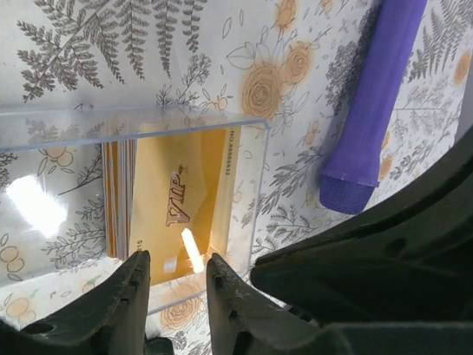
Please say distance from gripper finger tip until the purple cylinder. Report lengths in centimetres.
Approx. 22.8 cm
